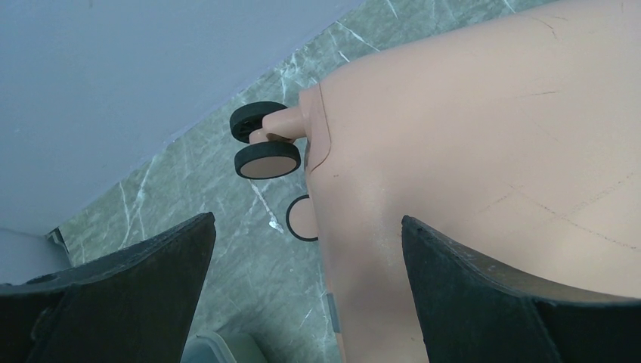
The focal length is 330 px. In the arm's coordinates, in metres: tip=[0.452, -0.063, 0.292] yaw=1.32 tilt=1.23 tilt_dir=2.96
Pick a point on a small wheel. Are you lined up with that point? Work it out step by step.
Small wheel: at (246, 120)
Spot straight below the gripper: (328, 244)
Offset right in the image ≈ -0.069 m
Offset up in the image ≈ 0.099 m
Image right, in the arm's axes = (cos(yaw), sin(yaw)) = (cos(1.32), sin(1.32)) = (0.248, 0.969)
Image up, in the arm's axes = (-sin(yaw), cos(yaw)) = (-0.969, 0.248)
Move = offset right × image right + offset up × image up = -0.069 × (0.248, 0.969) + 0.099 × (-0.969, 0.248) = (-0.113, -0.042) m
Target = tip + move = (0.452, -0.063) + (-0.113, -0.042) = (0.339, -0.105) m
Distance to move = √((-0.113)² + (-0.042)²) = 0.121 m
Lined up (within 0.02 m)? 0.121 ≥ 0.02, so no
